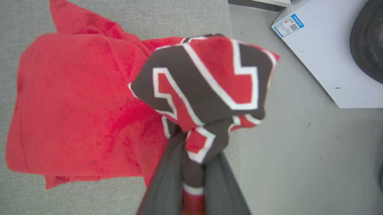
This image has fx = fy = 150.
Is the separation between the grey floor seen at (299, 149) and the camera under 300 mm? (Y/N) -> N
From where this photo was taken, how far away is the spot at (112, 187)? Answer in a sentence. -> The spot at (112, 187) sits about 164 mm away.
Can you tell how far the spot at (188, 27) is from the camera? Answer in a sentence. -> The camera is 203 mm from the spot at (188, 27).
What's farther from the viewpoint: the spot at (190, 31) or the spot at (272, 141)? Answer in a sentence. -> The farther one is the spot at (272, 141).
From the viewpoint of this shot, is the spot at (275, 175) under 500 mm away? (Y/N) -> N
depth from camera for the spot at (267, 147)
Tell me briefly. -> Somewhere near 622 mm.
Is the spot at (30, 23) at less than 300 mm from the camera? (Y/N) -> Y
